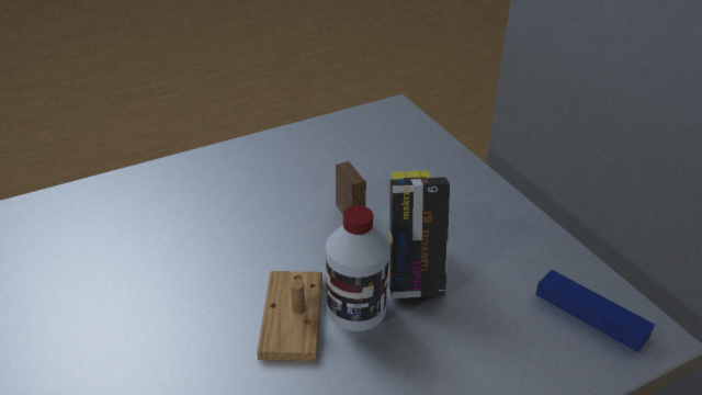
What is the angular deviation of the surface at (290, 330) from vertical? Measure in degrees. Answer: 90 deg
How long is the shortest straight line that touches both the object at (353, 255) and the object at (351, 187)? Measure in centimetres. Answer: 10.6 centimetres
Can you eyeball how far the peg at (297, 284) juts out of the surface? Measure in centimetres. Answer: 3.8 centimetres
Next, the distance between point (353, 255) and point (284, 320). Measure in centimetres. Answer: 11.6 centimetres
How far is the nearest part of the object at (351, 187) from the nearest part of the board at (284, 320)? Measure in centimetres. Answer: 9.9 centimetres
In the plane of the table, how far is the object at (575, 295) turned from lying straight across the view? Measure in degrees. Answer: 43 deg
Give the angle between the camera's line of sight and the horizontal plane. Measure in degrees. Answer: 38 deg
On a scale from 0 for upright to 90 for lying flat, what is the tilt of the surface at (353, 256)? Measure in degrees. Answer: 37 deg
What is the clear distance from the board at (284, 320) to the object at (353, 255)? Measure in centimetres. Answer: 0.8 centimetres
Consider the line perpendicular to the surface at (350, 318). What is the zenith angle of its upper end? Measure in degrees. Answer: 90 deg
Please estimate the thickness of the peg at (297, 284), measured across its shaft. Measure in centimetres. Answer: 1.4 centimetres
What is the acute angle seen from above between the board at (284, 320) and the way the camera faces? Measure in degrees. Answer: 1 deg
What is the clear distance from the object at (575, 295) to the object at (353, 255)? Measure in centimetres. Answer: 17.0 centimetres
